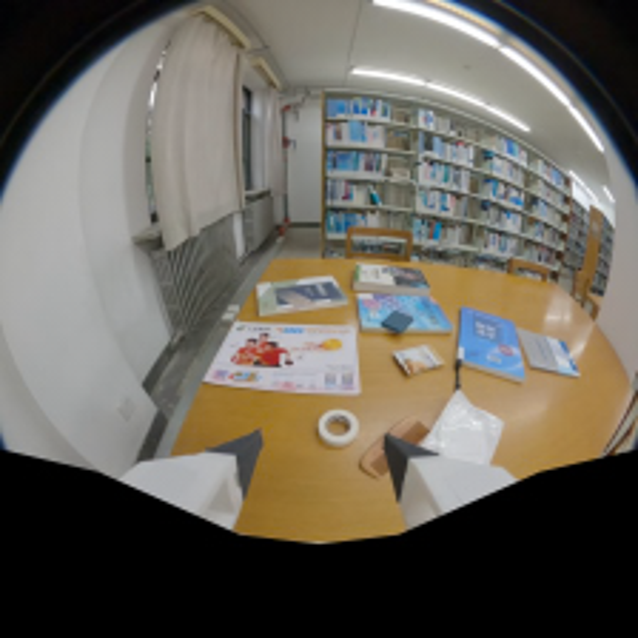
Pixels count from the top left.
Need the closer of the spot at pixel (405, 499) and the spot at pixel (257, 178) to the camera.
spot at pixel (405, 499)
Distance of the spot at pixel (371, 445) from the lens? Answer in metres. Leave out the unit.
0.36
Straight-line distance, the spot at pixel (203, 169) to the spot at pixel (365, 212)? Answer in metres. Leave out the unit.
1.65
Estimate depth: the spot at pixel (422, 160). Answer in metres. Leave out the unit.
1.93
